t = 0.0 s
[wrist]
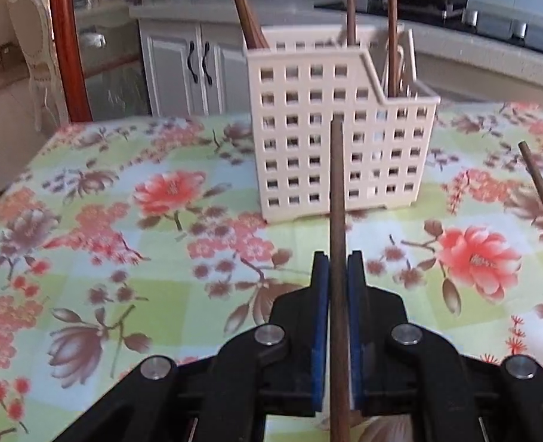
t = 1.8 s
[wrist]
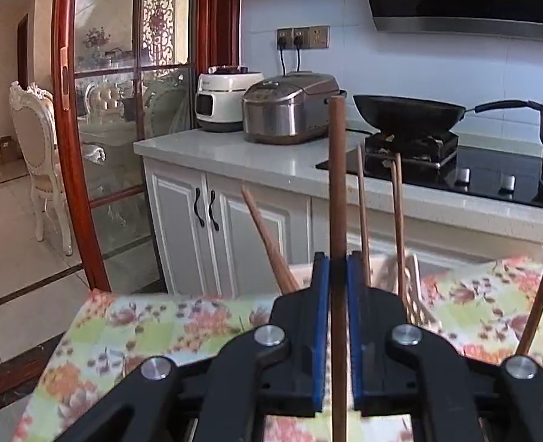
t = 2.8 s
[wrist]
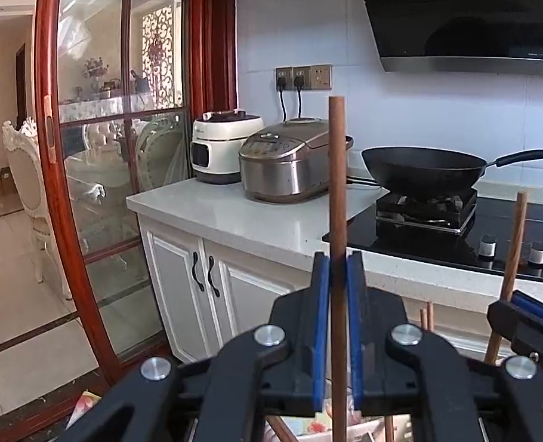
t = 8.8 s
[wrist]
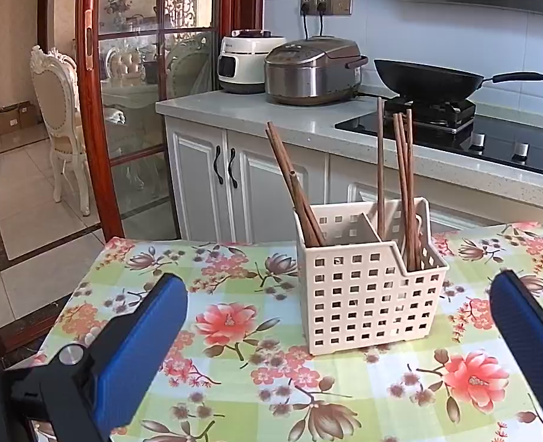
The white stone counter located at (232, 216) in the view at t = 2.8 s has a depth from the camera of 39.2 inches.
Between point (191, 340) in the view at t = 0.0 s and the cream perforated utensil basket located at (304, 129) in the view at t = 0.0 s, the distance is 6.5 inches.
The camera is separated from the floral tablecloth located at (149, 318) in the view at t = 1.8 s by 20.6 inches.
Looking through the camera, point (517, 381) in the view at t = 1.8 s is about 2.3 inches away.
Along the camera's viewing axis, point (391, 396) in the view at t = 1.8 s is 2.6 inches out.
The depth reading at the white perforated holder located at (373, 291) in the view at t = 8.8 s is 13.5 inches.
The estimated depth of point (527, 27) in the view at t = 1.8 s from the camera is 29.0 inches.
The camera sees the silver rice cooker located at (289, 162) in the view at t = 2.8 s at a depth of 39.4 inches.
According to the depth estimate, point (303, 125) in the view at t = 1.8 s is 44.2 inches from the camera.
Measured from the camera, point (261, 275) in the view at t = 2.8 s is 35.0 inches away.
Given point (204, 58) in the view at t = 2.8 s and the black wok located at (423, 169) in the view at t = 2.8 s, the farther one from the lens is point (204, 58) in the view at t = 2.8 s.
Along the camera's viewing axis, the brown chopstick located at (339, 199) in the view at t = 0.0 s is 6.0 inches out.
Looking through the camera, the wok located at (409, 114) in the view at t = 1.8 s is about 31.3 inches away.
